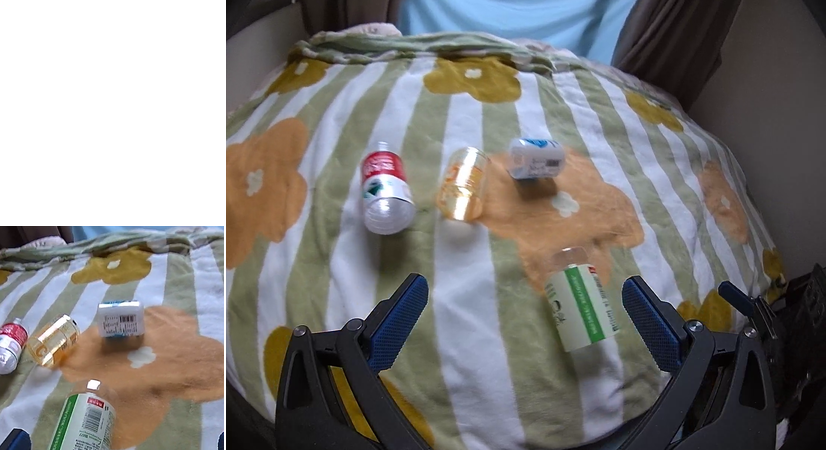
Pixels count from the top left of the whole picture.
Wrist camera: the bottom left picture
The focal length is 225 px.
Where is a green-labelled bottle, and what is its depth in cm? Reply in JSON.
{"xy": [82, 442], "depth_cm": 19.7}
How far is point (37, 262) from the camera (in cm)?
77.4
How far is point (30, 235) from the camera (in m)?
0.947
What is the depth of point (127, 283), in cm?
53.4
